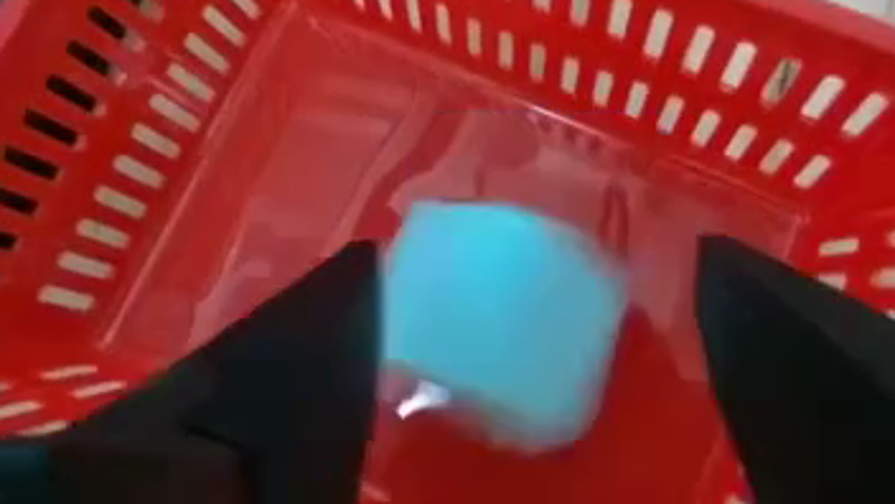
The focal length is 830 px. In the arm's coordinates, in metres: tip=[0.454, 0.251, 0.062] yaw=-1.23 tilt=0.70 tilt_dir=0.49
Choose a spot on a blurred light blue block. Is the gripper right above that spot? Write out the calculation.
Blurred light blue block: pixel (502, 314)
Going straight down, the gripper lands at: (546, 311)
Gap right in the image ≈ -0.008 m
Gap up in the image ≈ 0.000 m
Image right, in the arm's axes = (cos(yaw), sin(yaw)) = (cos(-1.23), sin(-1.23)) = (0.334, -0.942)
Image up, in the arm's axes = (-sin(yaw), cos(yaw)) = (0.942, 0.334)
Move = gap right × image right + gap up × image up = -0.008 × (0.334, -0.942) + 0.000 × (0.942, 0.334) = (-0.003, 0.008) m
New position = tip + move = (0.454, 0.251) + (-0.003, 0.008) = (0.451, 0.259) m
Length of the move = √((-0.003)² + 0.008²) = 0.009 m
Lined up (within 0.02 m)? 0.009 < 0.02, so yes
